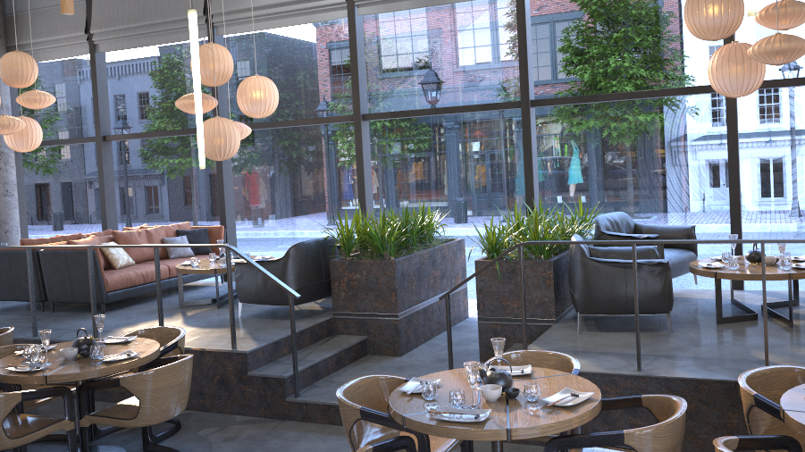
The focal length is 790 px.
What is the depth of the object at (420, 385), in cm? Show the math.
Edge pixels: (401, 385), (439, 385)
Physical size ≈ 20.7 cm
Size in the image = 439 - 401 = 38 px
Distance from the camera = focal length × physical size / size in the image = 790 × 20.7 / 38 = 430.3 cm
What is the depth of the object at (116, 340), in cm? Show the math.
Edge pixels: (96, 340), (135, 338)
Physical size ≈ 29.8 cm
Size in the image = √((135 - 96)² + (340 - 338)²) = 39 px
Distance from the camera = focal length × physical size / size in the image = 790 × 29.8 / 39 = 603.6 cm
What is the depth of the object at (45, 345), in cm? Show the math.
Edge pixels: (45, 329), (42, 363)
Physical size ≈ 23.4 cm
Size in the image = √((45 - 42)² + (363 - 329)²) = 34 px
Distance from the camera = focal length × physical size / size in the image = 790 × 23.4 / 34 = 543.7 cm
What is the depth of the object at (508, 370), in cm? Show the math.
Edge pixels: (486, 371), (532, 370)
Physical size ≈ 25.7 cm
Size in the image = √((532 - 486)² + (371 - 370)²) = 46 px
Distance from the camera = focal length × physical size / size in the image = 790 × 25.7 / 46 = 441.4 cm
